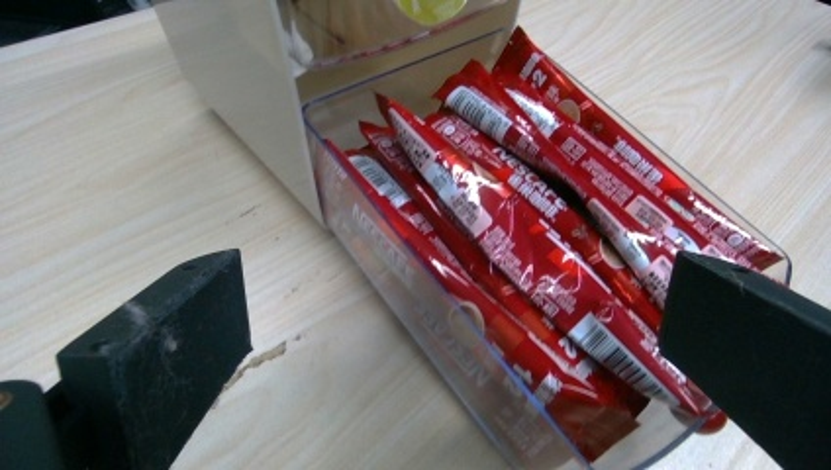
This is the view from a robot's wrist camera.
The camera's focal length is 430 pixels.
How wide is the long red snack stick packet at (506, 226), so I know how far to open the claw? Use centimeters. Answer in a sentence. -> To fit around the long red snack stick packet at (506, 226), the fingers should spread 2.1 centimeters.
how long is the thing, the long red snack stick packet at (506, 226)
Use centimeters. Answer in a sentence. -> Measured along its longest side, the long red snack stick packet at (506, 226) is about 13.5 centimeters.
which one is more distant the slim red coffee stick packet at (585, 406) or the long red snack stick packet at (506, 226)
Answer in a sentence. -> Checking the slim red coffee stick packet at (585, 406) against the long red snack stick packet at (506, 226), the farther from the camera turns out to be the long red snack stick packet.
